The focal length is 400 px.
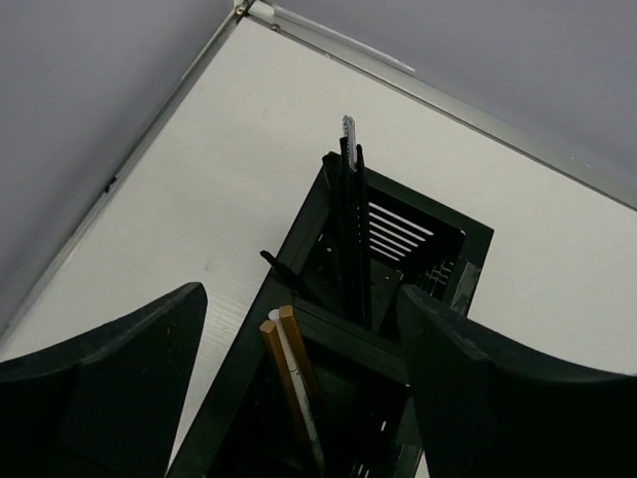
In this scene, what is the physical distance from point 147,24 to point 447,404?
1.208 ft

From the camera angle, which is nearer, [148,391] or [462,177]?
[148,391]

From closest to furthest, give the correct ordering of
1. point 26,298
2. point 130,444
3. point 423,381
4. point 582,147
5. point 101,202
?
point 130,444
point 423,381
point 26,298
point 101,202
point 582,147

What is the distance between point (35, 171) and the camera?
0.297 meters

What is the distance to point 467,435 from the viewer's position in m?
0.083

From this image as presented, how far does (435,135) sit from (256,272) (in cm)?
22.5

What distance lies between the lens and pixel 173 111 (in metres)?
0.374

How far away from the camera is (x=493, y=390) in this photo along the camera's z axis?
2.79 inches

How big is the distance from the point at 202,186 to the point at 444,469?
305 mm

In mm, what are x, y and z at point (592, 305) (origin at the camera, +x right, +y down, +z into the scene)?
(253, 61, 369)

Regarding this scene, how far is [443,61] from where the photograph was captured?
16.11 inches

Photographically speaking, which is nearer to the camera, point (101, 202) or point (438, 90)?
point (101, 202)

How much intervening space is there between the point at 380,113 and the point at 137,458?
37.1cm

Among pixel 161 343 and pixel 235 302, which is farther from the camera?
pixel 235 302

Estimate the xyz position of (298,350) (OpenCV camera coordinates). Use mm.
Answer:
(-10, 55, 196)

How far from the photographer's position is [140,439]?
9.6 cm

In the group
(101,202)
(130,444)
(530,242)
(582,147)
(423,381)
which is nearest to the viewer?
(130,444)

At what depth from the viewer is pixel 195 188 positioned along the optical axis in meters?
0.351

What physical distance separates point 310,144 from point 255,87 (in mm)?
80

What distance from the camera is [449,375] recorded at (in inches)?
3.71

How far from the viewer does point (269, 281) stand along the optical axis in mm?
202

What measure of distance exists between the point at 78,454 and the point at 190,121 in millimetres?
343

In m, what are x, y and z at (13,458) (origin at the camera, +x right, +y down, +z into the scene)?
(-0.046, 0.033, 0.060)
